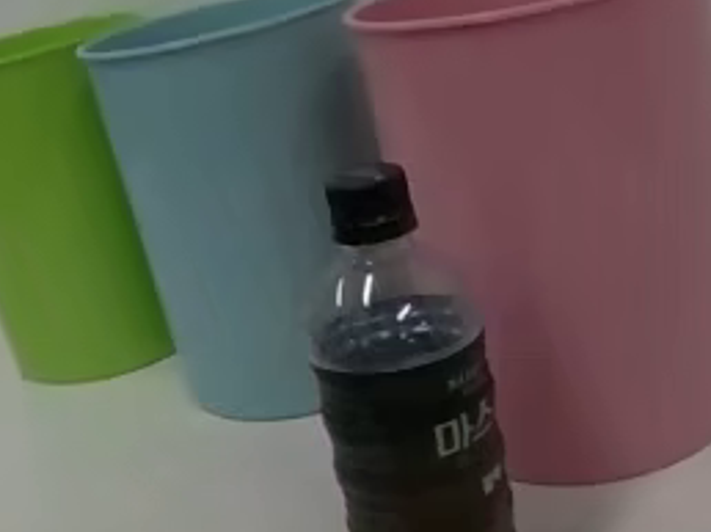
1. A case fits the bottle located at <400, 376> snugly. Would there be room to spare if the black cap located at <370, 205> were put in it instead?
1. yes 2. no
1.
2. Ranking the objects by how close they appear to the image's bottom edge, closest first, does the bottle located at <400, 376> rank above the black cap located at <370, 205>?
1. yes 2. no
1.
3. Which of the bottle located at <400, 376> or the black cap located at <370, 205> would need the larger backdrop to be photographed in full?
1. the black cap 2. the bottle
2.
